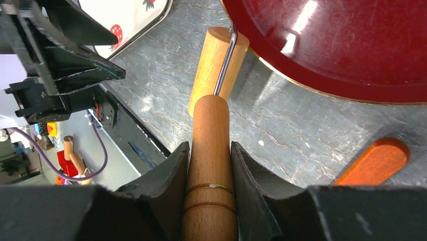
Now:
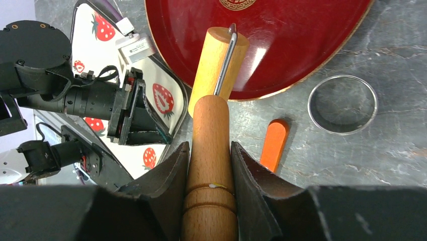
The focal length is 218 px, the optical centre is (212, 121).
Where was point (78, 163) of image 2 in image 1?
[90, 110]
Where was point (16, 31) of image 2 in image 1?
out of view
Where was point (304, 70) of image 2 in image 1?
out of view
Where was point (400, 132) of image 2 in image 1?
out of view
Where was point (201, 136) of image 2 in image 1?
moved
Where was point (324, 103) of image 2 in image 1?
out of view
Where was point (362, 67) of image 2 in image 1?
out of view
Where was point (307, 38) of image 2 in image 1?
out of view
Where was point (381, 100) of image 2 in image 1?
out of view
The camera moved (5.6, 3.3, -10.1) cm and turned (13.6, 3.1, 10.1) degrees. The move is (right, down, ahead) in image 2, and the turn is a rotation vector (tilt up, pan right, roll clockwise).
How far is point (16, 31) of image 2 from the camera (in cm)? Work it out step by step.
Same point in image 1: out of view, so can't triangulate
Depth by eye ≈ 20.5 cm
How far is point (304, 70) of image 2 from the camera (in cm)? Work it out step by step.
Same point in image 1: out of view, so can't triangulate
Depth by eye ≈ 24.9 cm
